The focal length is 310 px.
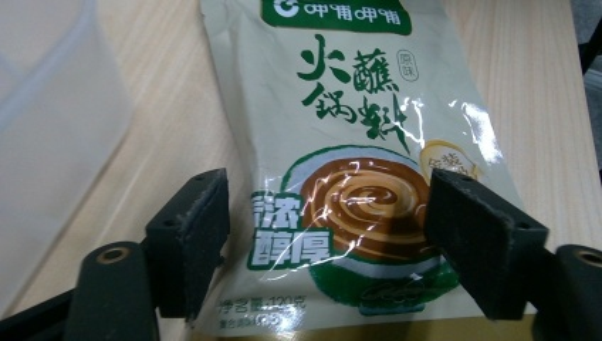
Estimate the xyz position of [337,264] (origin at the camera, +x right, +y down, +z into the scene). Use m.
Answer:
(0.011, 0.028, 0.090)

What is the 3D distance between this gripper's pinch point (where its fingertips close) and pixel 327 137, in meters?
0.019

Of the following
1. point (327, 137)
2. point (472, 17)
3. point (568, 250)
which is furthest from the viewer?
point (472, 17)

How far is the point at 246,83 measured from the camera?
12.2 centimetres

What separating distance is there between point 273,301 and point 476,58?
5.98 inches

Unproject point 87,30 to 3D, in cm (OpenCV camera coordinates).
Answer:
(-7.0, -4.6, 10.0)

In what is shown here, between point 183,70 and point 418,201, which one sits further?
point 183,70

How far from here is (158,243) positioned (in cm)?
6.1

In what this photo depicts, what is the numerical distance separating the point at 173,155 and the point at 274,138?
39mm

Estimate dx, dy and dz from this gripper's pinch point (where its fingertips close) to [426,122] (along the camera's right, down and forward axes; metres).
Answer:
(0.043, -0.027, 0.018)

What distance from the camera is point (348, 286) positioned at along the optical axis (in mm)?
90

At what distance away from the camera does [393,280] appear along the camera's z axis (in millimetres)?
91

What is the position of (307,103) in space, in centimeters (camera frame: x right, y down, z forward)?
(0.3, -2.6, 12.2)

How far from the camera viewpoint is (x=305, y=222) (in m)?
0.094

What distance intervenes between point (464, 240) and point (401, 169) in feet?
0.125

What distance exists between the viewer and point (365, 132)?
119 millimetres

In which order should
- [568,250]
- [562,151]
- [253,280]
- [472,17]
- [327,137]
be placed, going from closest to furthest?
[568,250]
[253,280]
[327,137]
[562,151]
[472,17]

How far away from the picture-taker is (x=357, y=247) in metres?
0.092

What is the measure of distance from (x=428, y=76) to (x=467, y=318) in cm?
10.4

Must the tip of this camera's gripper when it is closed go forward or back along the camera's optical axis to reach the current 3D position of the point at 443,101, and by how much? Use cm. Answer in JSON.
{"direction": "forward", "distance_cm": 2.7}

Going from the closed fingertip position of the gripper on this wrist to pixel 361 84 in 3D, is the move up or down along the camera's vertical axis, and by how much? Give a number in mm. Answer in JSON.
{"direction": "up", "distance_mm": 43}

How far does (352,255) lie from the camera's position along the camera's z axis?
0.299ft

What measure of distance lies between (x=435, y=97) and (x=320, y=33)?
2.34 inches

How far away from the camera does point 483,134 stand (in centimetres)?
13.6

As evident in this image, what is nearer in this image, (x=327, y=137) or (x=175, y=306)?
(x=175, y=306)

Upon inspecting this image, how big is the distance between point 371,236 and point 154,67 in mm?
112

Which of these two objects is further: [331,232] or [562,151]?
[562,151]
